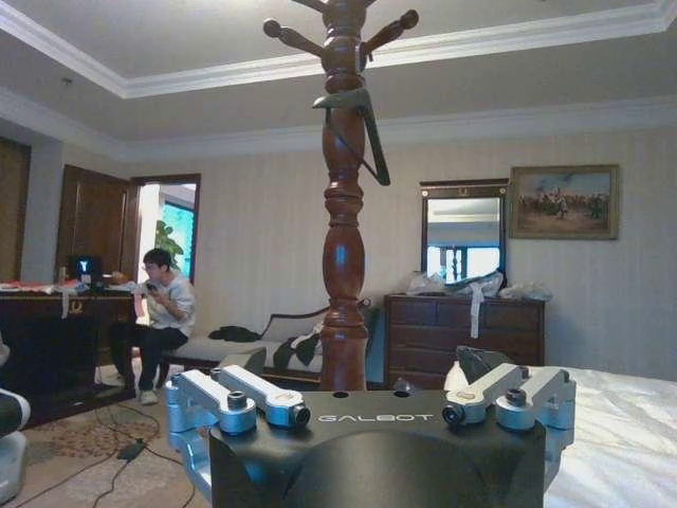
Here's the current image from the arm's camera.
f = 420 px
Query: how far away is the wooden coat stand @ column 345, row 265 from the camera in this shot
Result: 75.9 cm.
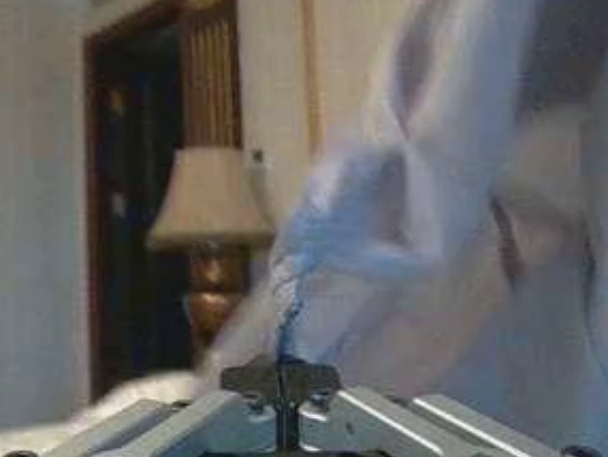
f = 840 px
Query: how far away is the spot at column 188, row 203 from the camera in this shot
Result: 267.6 cm.
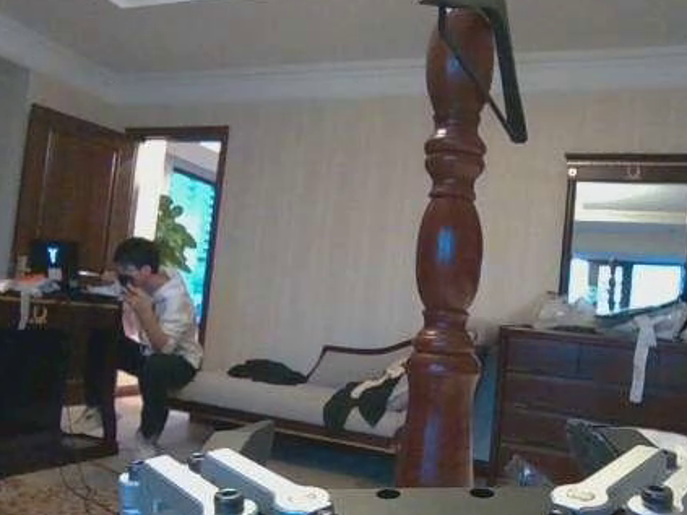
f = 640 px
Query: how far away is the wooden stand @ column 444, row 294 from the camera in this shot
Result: 74.5 cm.
